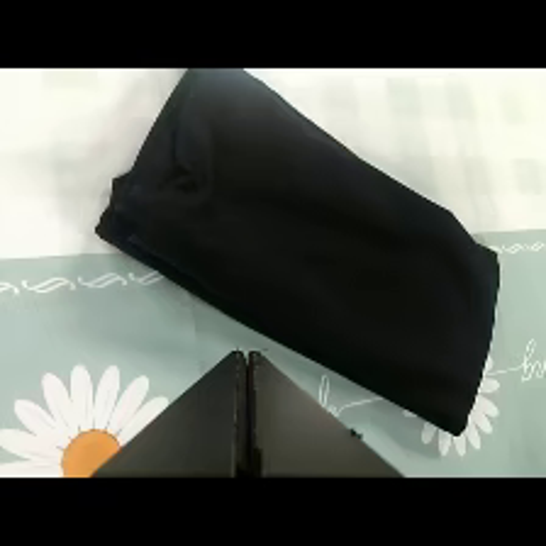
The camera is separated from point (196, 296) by 0.415 meters.
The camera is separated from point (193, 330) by 0.409 meters.
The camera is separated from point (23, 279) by 0.365 meters.
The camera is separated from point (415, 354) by 0.478 meters.
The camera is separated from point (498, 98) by 0.618 meters.
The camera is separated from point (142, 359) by 0.387 meters.
